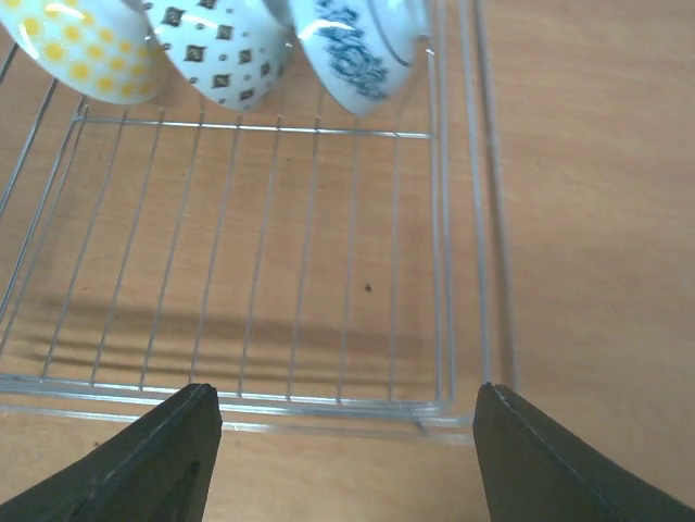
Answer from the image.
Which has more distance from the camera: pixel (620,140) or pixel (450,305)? pixel (620,140)
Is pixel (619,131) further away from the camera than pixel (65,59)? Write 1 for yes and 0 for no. 1
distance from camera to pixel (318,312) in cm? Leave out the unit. 29
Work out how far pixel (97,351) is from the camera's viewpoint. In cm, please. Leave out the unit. 28
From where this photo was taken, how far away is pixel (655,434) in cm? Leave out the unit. 26
